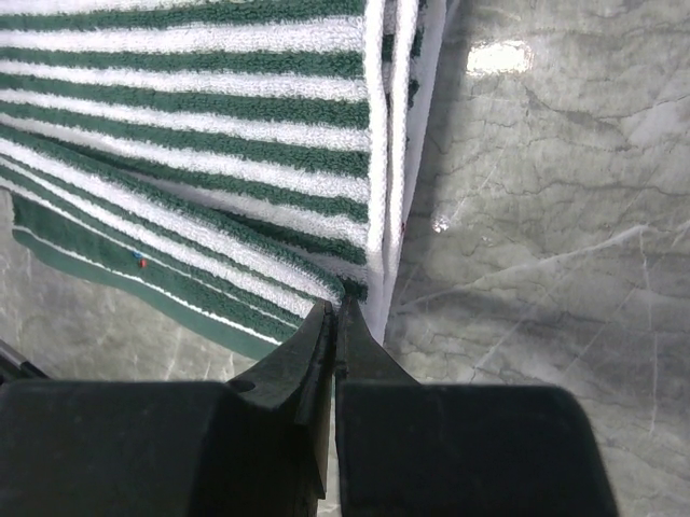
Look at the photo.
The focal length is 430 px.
(1) Quick one: depth of the spot at pixel 544,92? Report lengths in inches.
Solution: Approximately 5.0 inches.
(2) Quick one: depth of the spot at pixel 373,106? Report lengths in inches.
Solution: Approximately 5.3 inches.
(3) Quick one: depth of the spot at pixel 46,151? Report lengths in inches.
Solution: Approximately 9.0 inches.
(4) Quick one: depth of the spot at pixel 119,181? Report lengths in inches.
Solution: Approximately 8.1 inches.
